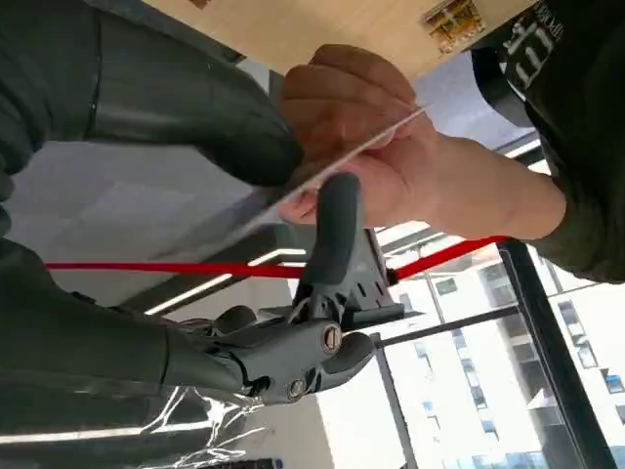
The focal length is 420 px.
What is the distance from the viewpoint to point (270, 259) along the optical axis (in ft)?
10.848

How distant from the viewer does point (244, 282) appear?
12.664ft

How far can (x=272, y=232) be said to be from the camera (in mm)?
3337

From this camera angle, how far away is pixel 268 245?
3.343 m

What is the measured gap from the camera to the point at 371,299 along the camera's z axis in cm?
123.8

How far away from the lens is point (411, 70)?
1.840ft
